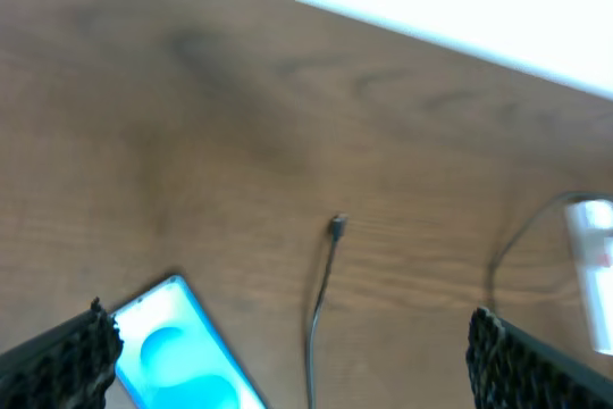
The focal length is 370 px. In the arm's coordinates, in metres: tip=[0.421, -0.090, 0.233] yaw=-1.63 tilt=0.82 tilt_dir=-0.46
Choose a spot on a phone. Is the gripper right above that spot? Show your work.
Phone: at (179, 373)
Going straight down, the gripper lands at: (186, 318)
Offset right in the image ≈ -0.002 m
Offset up in the image ≈ -0.042 m
Image right, in the arm's axes = (cos(yaw), sin(yaw)) = (cos(-1.63), sin(-1.63)) = (-0.059, -0.998)
Image up, in the arm's axes = (-sin(yaw), cos(yaw)) = (0.998, -0.059)
Move = offset right · image right + offset up · image up = -0.002 · (-0.059, -0.998) + (-0.042) · (0.998, -0.059) = (-0.042, 0.004) m
New position = tip + move = (0.421, -0.090) + (-0.042, 0.004) = (0.379, -0.086) m
Distance to move = √((-0.042)² + 0.004²) = 0.042 m
Lined up (within 0.02 m)? 0.042 ≥ 0.02, so no
